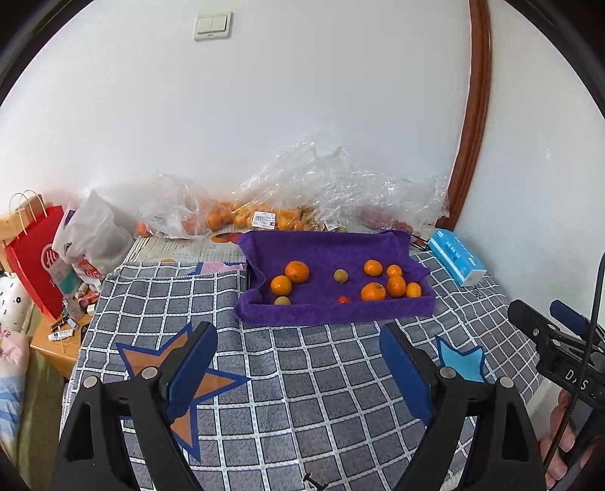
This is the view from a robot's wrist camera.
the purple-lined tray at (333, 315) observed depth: 33.8 cm.
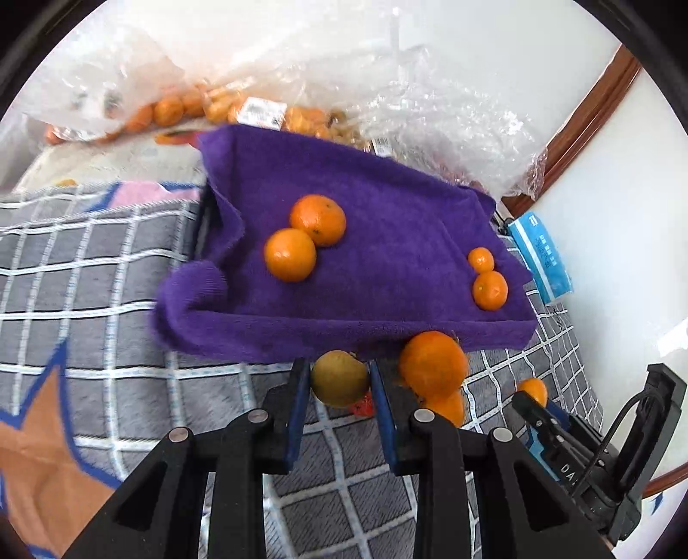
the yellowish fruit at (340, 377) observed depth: 11.1 cm.
